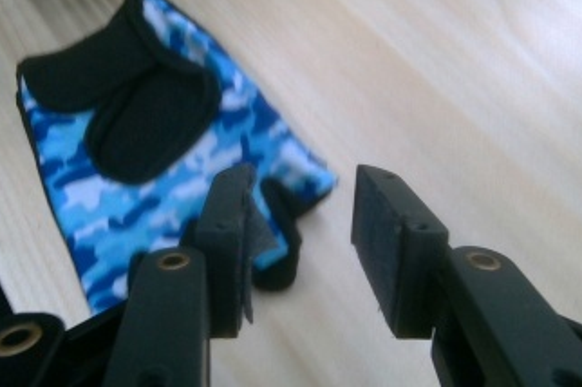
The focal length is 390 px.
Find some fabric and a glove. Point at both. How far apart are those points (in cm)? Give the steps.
Fabric: at (122, 219), depth ≈ 13.1 cm
Glove: at (132, 140), depth ≈ 14.2 cm
Offset in the image plane ≈ 2.7 cm
Depth offset = 14.2 - 13.1 = 1.1 cm
Straight-line distance = √(offset in the image plane² + depth offset²) = √(2.7² + 1.1²) = 2.9 cm
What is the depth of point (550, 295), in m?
0.141
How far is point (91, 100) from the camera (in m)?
0.142
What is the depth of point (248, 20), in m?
0.192
